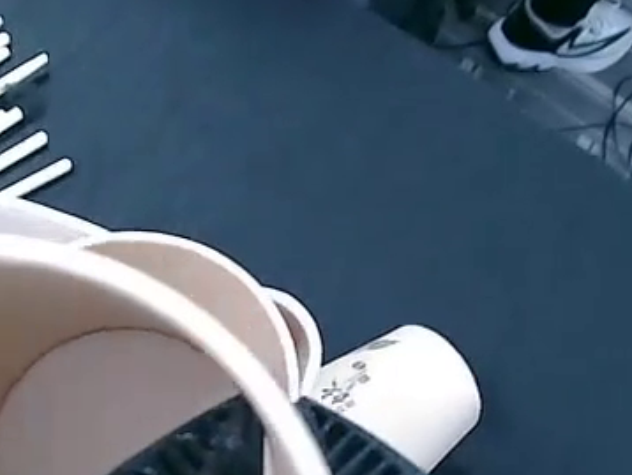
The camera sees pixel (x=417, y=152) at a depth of 418 millimetres.
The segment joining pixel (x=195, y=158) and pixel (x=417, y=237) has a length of 116 millimetres.
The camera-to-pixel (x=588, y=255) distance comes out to 412 millimetres.
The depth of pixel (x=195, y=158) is 394 millimetres.
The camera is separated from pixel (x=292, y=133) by 410 millimetres.
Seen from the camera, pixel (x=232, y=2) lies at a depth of 435 millimetres.
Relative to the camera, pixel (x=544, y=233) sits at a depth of 412 millimetres.
